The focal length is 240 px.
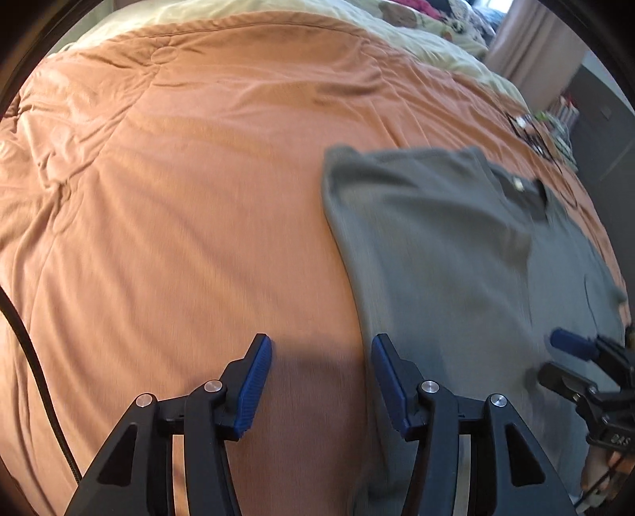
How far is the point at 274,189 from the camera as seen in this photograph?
0.530ft

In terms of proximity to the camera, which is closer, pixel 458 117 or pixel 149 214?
pixel 149 214

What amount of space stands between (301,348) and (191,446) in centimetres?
8.0

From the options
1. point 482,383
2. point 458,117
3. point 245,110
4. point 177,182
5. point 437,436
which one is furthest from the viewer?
point 458,117

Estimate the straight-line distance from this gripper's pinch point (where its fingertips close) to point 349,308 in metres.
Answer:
0.024

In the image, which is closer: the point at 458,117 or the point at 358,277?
the point at 358,277

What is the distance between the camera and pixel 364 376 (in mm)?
120

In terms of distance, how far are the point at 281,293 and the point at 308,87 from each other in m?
0.248

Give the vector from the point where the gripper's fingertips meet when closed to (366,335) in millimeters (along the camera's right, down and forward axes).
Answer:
(26, -2, -3)

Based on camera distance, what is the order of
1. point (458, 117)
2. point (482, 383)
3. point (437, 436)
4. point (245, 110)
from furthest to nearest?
point (458, 117), point (245, 110), point (482, 383), point (437, 436)

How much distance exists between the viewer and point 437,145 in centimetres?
23.0

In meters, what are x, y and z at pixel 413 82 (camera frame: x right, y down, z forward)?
(0.166, -0.332, 0.303)

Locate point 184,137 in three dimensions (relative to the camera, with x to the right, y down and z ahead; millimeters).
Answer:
(-123, -126, 175)

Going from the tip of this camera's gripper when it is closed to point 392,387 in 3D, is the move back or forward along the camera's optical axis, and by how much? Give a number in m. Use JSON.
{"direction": "back", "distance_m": 0.052}

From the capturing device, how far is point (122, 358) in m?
0.097

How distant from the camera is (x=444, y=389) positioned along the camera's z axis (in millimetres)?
70

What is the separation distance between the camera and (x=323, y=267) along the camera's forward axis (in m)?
0.142

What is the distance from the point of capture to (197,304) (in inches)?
4.73

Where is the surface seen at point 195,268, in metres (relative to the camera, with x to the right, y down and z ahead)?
(-0.071, -0.004, 0.128)

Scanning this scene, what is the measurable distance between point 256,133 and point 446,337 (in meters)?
0.219

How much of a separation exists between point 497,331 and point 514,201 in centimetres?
18.0

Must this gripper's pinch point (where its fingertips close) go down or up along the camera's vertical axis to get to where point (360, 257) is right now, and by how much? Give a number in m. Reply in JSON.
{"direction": "up", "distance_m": 0.045}

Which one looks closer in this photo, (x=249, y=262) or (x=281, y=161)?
(x=249, y=262)

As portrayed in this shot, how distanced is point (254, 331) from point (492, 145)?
1.314 feet

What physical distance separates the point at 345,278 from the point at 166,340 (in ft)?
0.351

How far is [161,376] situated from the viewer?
3.91 inches

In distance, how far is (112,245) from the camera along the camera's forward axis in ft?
0.403
